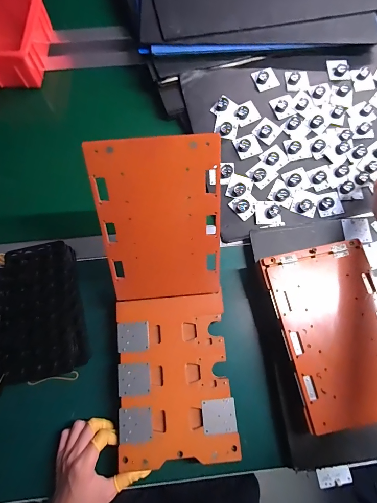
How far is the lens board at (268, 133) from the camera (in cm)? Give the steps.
Endpoints: (258, 124), (275, 139)
True size ≈ 4.7 cm
Size in pixels = √((275 − 258)² + (139 − 124)²) = 23 px
Focal length ≈ 290 px
Depth = focal length × true size / size in pixels = 290 × 4.7 / 23 = 59.3 cm
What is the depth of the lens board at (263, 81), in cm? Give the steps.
Endpoints: (254, 83), (275, 75)
True size ≈ 4.7 cm
Size in pixels = √((275 − 254)² + (83 − 75)²) = 22 px
Depth = focal length × true size / size in pixels = 290 × 4.7 / 22 = 62.0 cm
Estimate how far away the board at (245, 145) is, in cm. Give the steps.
Endpoints: (236, 151), (258, 142)
True size ≈ 4.7 cm
Size in pixels = √((258 − 236)² + (151 − 142)²) = 24 px
Depth = focal length × true size / size in pixels = 290 × 4.7 / 24 = 56.8 cm
